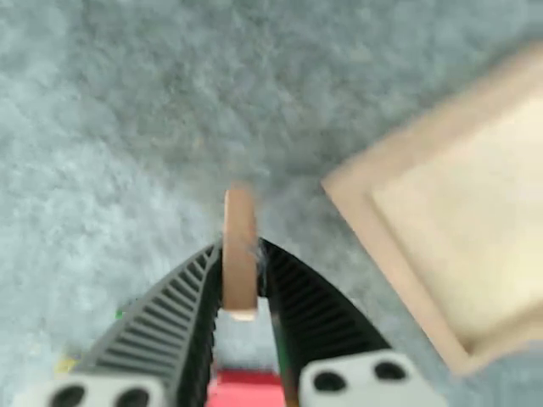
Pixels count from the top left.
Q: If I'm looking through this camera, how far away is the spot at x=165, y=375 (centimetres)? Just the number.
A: 7.6
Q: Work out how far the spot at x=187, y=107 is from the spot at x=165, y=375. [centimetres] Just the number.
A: 7.7
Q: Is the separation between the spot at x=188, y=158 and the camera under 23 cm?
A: Yes
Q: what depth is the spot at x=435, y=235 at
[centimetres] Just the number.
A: 14.8
